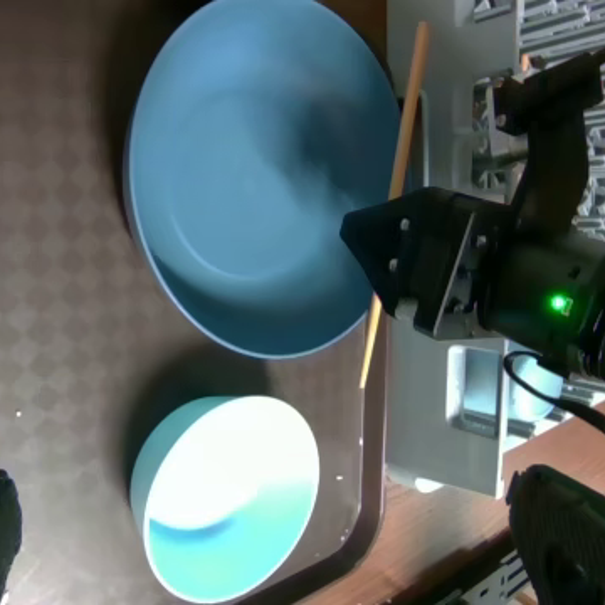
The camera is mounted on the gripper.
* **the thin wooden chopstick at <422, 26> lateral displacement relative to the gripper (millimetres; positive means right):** +104
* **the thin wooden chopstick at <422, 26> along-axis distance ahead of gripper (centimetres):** 32.4
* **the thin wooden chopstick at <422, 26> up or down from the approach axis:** up
